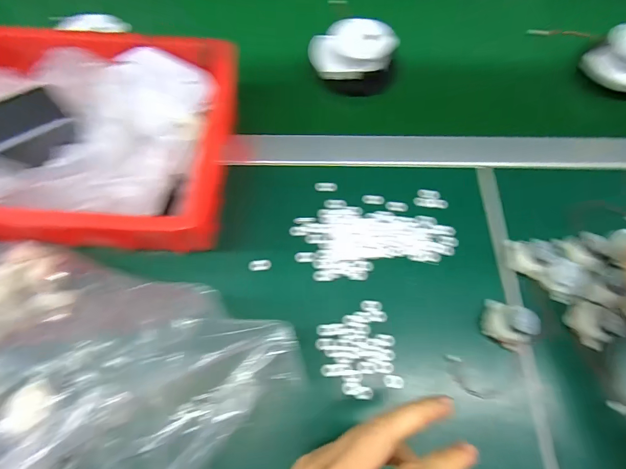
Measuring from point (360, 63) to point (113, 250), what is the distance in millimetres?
336

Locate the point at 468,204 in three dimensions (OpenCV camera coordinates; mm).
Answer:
(174, -34, 397)

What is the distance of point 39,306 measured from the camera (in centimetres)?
31.2

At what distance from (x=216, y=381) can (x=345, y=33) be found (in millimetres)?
391

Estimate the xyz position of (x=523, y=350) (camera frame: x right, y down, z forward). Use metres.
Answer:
(0.195, 0.108, 0.328)

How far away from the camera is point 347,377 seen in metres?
0.314

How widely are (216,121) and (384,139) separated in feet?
0.713

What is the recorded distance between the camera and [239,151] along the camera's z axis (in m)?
0.406

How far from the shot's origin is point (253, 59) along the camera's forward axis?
17.46 inches

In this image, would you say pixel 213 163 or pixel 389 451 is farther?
pixel 213 163

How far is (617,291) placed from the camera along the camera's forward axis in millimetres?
327

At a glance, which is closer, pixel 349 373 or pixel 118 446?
pixel 118 446

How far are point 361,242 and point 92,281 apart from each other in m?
0.259

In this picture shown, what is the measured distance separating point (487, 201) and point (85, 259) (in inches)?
16.16

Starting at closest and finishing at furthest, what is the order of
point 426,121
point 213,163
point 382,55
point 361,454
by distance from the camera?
1. point 361,454
2. point 213,163
3. point 382,55
4. point 426,121

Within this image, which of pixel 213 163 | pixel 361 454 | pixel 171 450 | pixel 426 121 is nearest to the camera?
pixel 361 454

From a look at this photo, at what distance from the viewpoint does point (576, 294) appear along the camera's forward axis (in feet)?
1.099

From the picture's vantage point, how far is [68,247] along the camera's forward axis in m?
0.324

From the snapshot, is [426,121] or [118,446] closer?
[118,446]

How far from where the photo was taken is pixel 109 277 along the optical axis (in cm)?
33.4

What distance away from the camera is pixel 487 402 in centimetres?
30.8

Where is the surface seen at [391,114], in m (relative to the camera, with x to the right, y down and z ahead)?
(0.161, -0.246, 0.725)

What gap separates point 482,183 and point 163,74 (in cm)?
35.9
